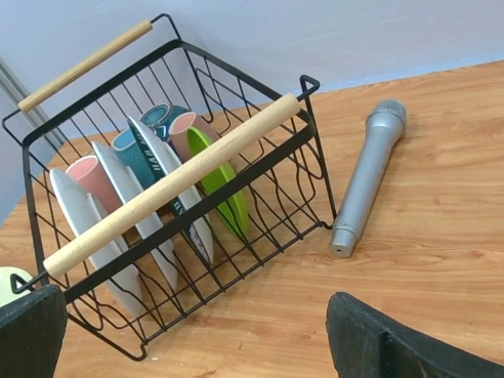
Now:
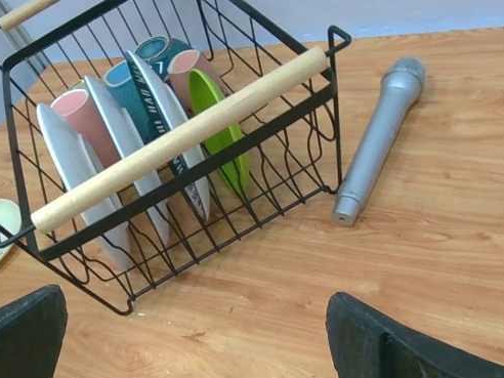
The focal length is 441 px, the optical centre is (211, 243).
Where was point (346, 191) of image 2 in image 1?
[341, 223]
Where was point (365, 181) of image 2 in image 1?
[358, 214]
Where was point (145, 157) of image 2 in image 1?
[144, 200]
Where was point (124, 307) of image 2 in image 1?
[138, 353]
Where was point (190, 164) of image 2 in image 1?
[187, 205]
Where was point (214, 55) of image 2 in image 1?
[214, 118]
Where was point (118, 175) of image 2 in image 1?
[120, 219]
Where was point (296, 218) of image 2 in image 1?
[297, 255]
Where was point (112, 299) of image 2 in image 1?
[126, 346]
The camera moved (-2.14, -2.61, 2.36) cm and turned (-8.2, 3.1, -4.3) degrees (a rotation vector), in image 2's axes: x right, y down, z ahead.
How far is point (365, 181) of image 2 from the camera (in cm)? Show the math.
Same point in image 1: (358, 214)
Lens distortion: small
Without the rotation = (358, 214) rotated by (8.2, -3.1, 4.3) degrees = (338, 161)
Parallax in x = 338 - 365 = -27 px
Pixels from centre = 338 - 211 = 127 px
Depth = (focal length · move right - pixels from centre · move ahead) / parallax = (441 · (-2.14) - 127 · 2.36) / (-27) = (-943.74 - 299.72) / (-27) = -1243.46 / (-27) = 46.1 cm
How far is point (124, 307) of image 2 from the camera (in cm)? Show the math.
Same point in image 1: (138, 353)
Lens distortion: small
Without the rotation = (138, 353) rotated by (8.2, -3.1, 4.3) degrees = (110, 282)
Parallax in y = 282 - 307 = -25 px
Pixels from centre = 282 - 243 = 39 px
Depth = (focal length · move down - pixels from centre · move ahead) / parallax = (441 · (-2.61) - 39 · 2.36) / (-25) = (-1151.01 - 92.04) / (-25) = -1243.05 / (-25) = 49.7 cm
